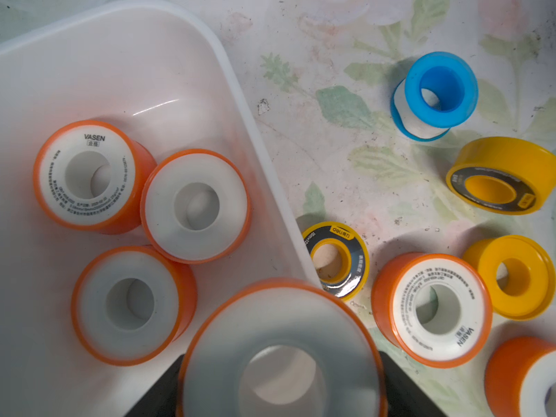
depth reading for the white storage box at pixel <234, 91>: 13 centimetres
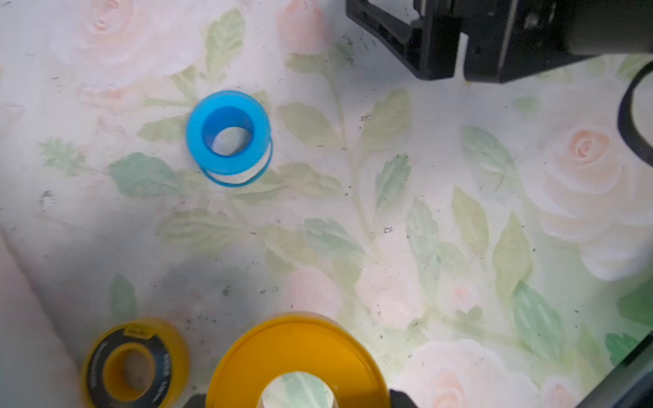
depth reading for the yellow roll at pixel <299, 358>: 9 centimetres
